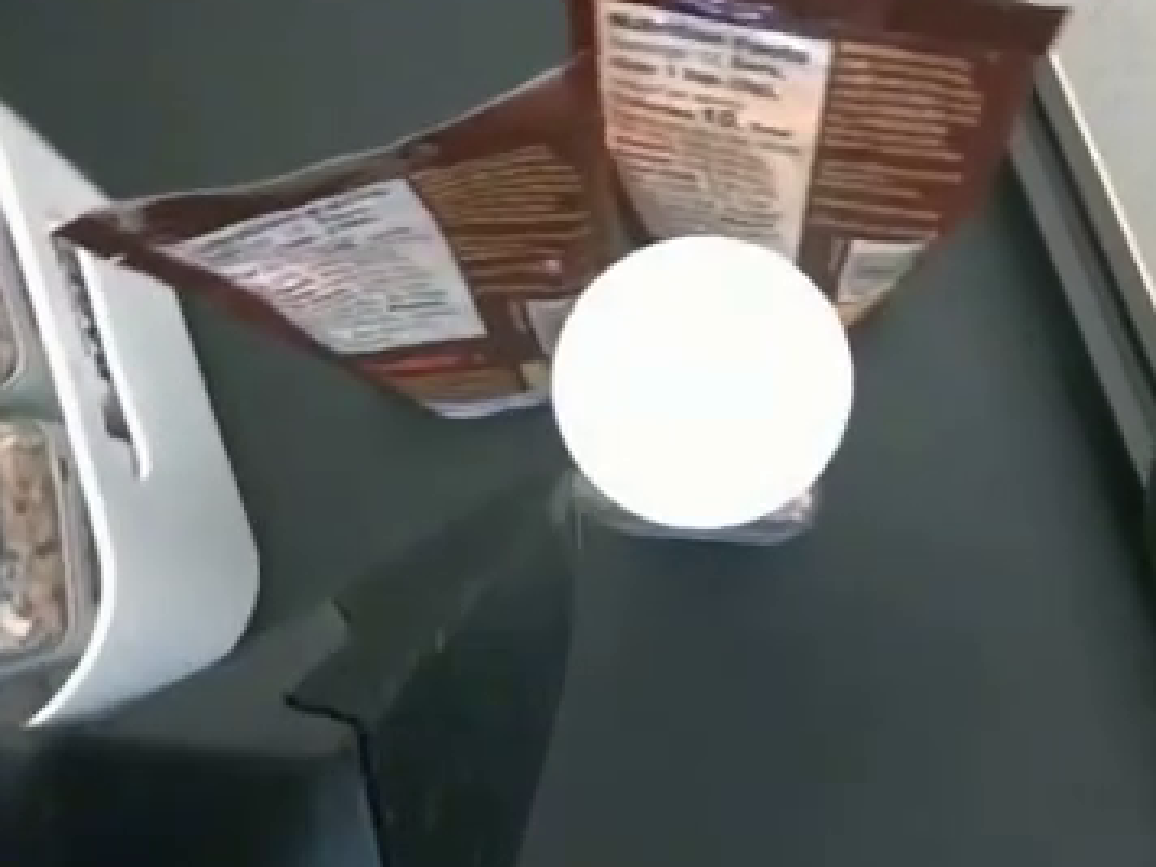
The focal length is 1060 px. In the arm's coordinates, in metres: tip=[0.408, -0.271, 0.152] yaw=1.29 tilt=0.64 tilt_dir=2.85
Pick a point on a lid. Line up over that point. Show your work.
Lid: pixel (703, 355)
Going straight down, the gripper lands at: (766, 585)
Error right in the picture ≈ -0.013 m
Error up in the picture ≈ 0.027 m
Picture right, in the arm's axes = (cos(yaw), sin(yaw)) = (cos(1.29), sin(1.29)) = (0.277, 0.961)
Picture up, in the arm's axes = (-sin(yaw), cos(yaw)) = (-0.961, 0.277)
Move = error right * picture right + error up * picture up = -0.013 * (0.277, 0.961) + 0.027 * (-0.961, 0.277) = (-0.030, -0.005) m
Target = tip + move = (0.408, -0.271) + (-0.030, -0.005) = (0.378, -0.276) m
Distance to move = sqrt((-0.030)^2 + (-0.005)^2) = 0.030 m
Lined up before moving (within 0.02 m)? 0.030 >= 0.02, so no
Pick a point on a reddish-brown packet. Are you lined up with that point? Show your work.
Reddish-brown packet: pixel (810, 82)
Going straight down, the gripper lands at: (766, 585)
Error right in the picture ≈ 0.005 m
Error up in the picture ≈ 0.077 m
Picture right, in the arm's axes = (cos(yaw), sin(yaw)) = (cos(1.29), sin(1.29)) = (0.277, 0.961)
Picture up, in the arm's axes = (-sin(yaw), cos(yaw)) = (-0.961, 0.277)
Move = error right * picture right + error up * picture up = 0.005 * (0.277, 0.961) + 0.077 * (-0.961, 0.277) = (-0.073, 0.026) m
Target = tip + move = (0.408, -0.271) + (-0.073, 0.026) = (0.335, -0.245) m
Distance to move = sqrt((-0.073)^2 + 0.026^2) = 0.077 m
Lined up (within 0.02 m)? 0.077 >= 0.02, so no
